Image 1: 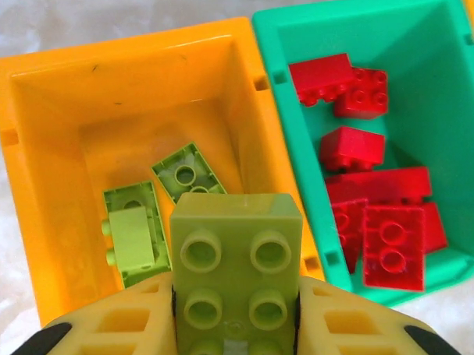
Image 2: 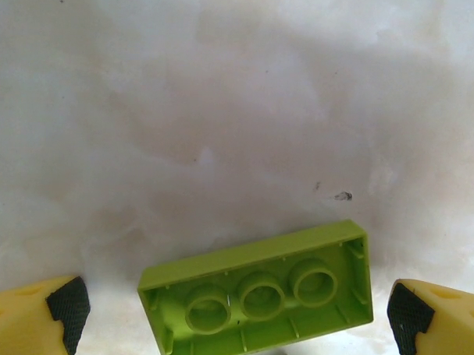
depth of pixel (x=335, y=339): 111 mm
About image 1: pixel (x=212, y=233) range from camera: 70 mm
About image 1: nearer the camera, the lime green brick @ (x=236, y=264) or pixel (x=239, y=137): the lime green brick @ (x=236, y=264)
